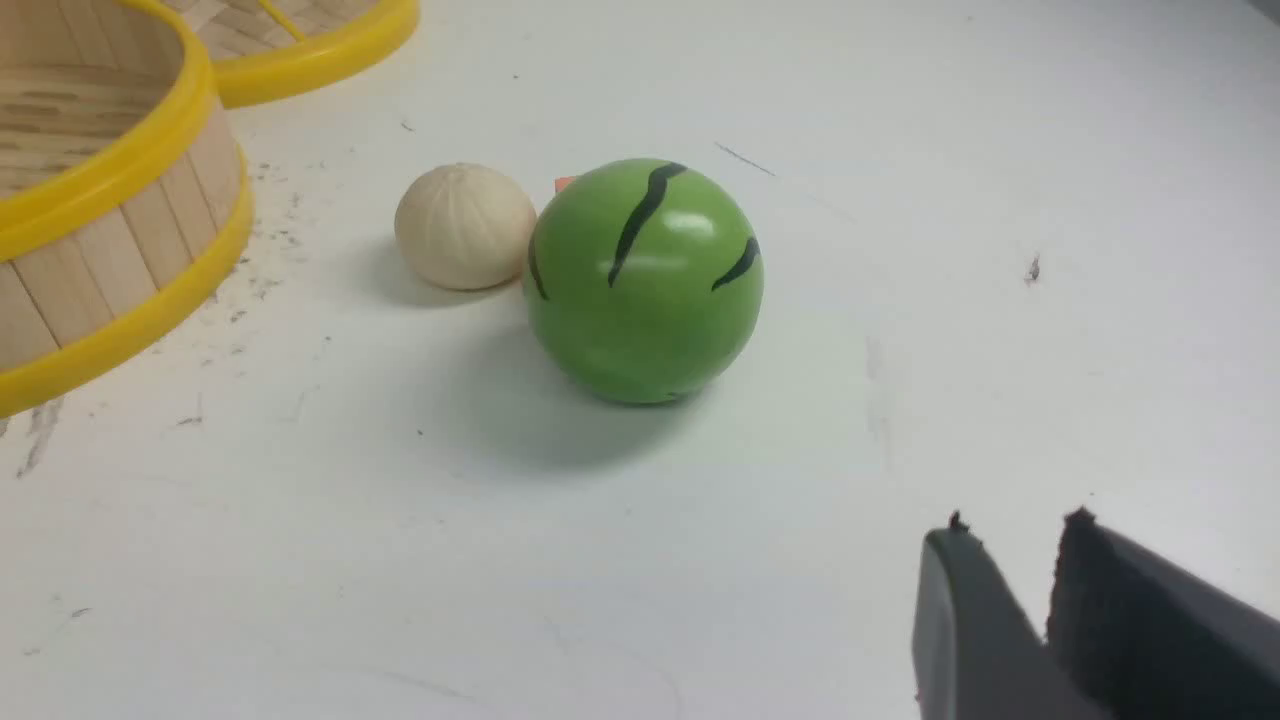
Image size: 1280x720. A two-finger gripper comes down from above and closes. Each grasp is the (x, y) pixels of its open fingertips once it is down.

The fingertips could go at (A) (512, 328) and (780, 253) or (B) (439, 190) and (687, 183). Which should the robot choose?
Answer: A

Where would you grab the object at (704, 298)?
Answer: [[517, 241], [786, 312]]

